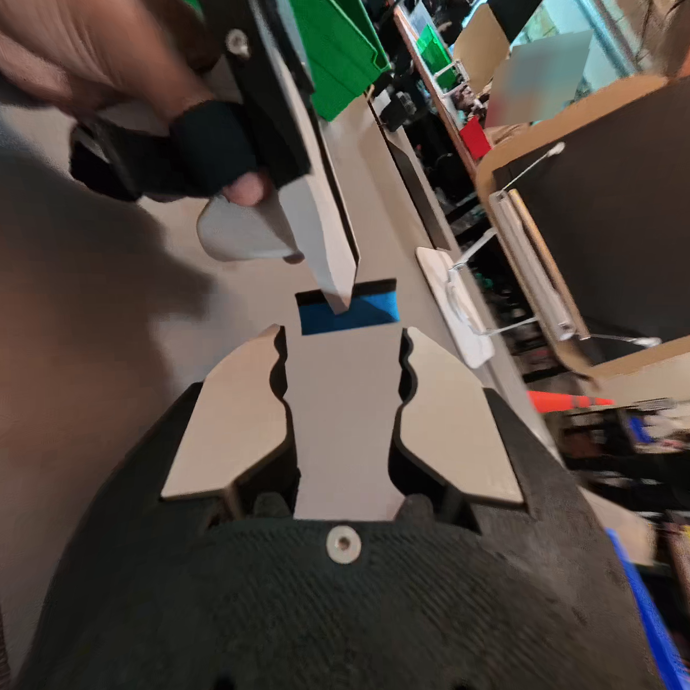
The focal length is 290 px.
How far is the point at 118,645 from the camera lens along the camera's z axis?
4.0cm

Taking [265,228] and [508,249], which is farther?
[508,249]

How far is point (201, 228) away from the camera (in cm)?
12.1

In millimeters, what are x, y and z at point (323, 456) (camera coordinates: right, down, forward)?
(-16, 81, 209)

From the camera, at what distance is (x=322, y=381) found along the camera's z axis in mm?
236

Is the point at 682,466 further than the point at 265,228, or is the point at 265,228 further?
the point at 682,466

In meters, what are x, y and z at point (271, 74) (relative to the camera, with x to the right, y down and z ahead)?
(-0.022, -0.080, 0.086)

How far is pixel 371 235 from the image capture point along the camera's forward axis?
39.4 cm

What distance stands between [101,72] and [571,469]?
3803 mm

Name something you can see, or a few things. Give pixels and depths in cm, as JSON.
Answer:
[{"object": "green bin", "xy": [336, 59], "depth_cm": 33.9}, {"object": "block", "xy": [349, 312], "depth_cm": 13.6}]

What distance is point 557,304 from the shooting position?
14.08 inches

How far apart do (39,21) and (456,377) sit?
0.567ft

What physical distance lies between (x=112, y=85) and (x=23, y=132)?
9.9 centimetres

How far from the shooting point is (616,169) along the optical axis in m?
0.355

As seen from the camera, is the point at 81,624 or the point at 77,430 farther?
the point at 77,430

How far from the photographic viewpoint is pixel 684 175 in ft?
1.111

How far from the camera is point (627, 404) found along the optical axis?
4.124 metres

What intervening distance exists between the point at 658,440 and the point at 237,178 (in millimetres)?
4963
